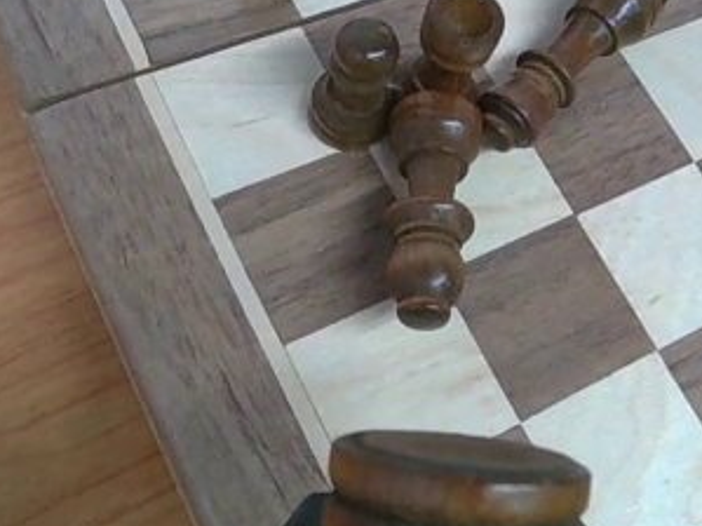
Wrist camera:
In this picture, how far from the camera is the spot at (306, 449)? 152 mm.
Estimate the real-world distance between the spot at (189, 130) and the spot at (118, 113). 13 mm.
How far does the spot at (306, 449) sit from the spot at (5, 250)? 76 mm.
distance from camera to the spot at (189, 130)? 170 mm.
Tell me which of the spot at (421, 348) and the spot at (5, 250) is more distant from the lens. The spot at (5, 250).
